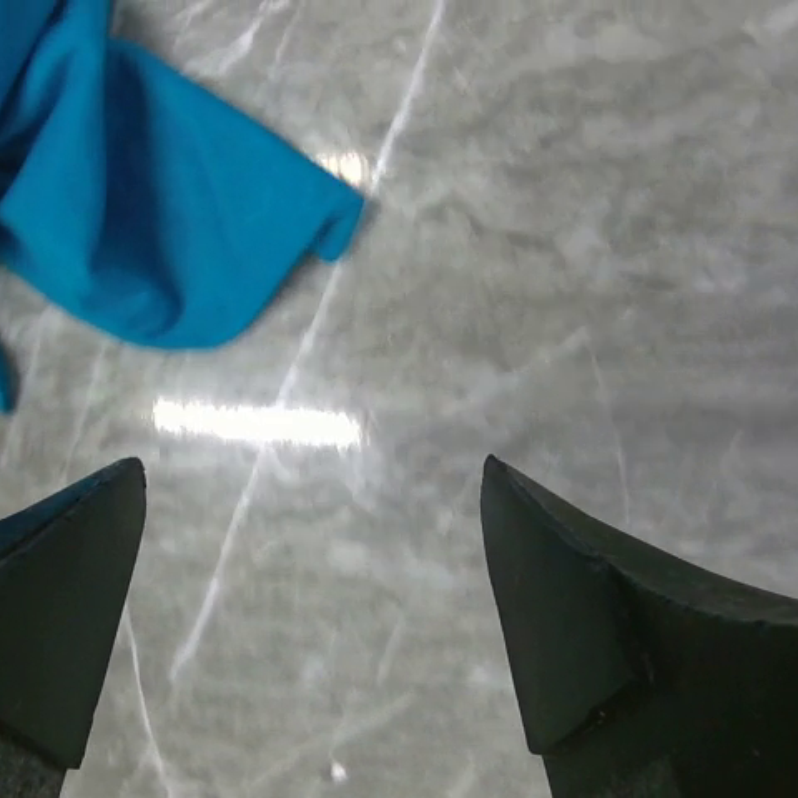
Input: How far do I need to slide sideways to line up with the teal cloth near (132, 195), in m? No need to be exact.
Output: 0.07m to the left
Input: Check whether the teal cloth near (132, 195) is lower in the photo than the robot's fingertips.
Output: no
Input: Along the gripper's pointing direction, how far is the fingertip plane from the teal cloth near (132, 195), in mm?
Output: 122mm
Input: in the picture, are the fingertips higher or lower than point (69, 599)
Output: higher
